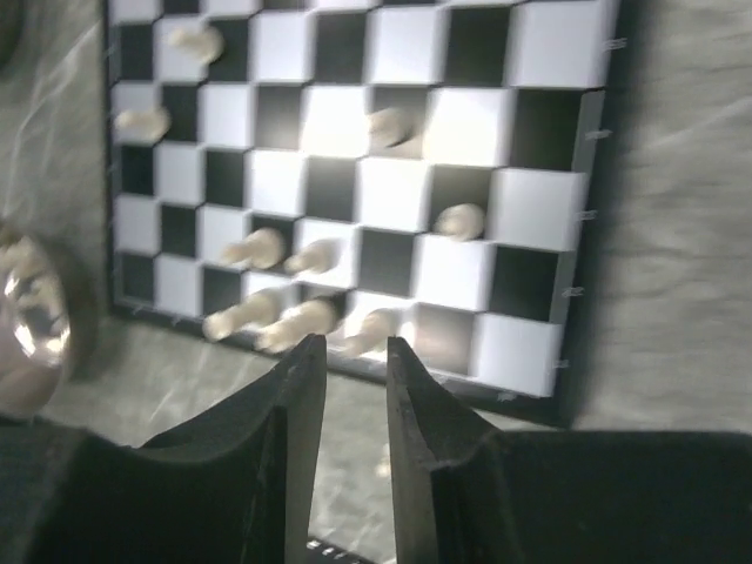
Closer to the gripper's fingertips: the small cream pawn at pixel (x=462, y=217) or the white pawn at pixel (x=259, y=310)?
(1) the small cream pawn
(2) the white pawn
1
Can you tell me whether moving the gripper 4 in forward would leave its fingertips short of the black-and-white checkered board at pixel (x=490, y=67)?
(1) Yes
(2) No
1
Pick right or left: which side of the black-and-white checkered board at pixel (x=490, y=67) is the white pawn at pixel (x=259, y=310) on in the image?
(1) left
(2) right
1
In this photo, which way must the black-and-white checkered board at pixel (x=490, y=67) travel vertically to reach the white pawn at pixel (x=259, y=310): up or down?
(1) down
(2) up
1
